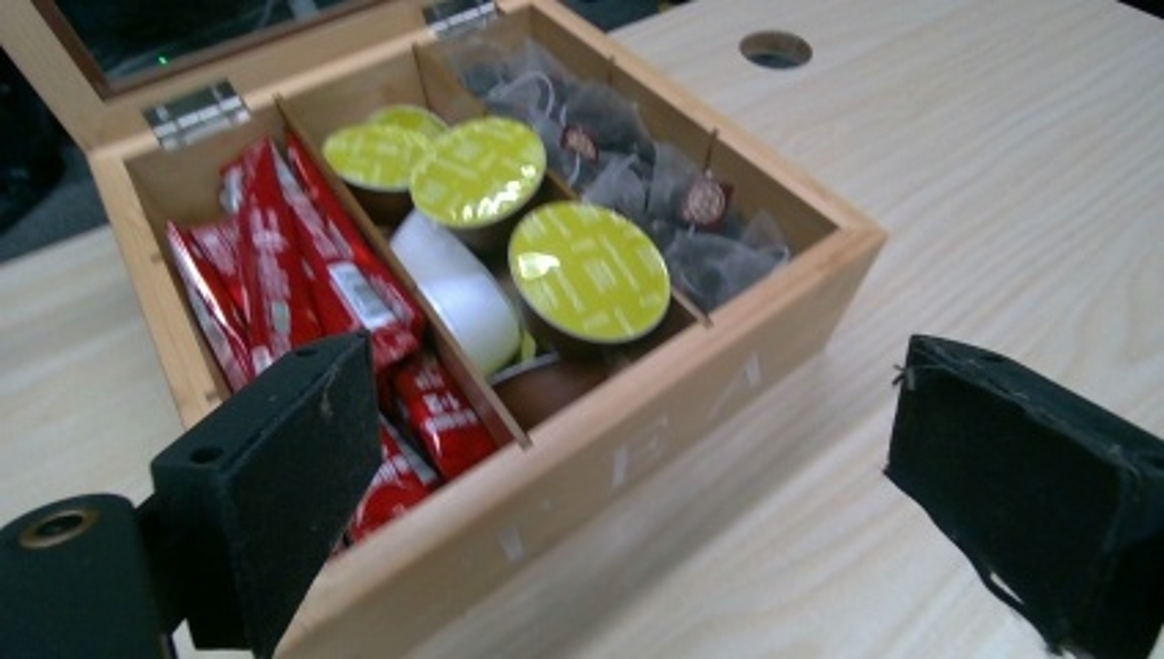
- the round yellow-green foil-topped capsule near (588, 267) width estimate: 5.4 cm.
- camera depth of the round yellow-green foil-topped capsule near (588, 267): 18.9 cm.
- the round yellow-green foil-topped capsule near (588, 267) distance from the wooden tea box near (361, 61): 18.3 cm.
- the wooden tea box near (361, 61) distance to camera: 28.7 cm.
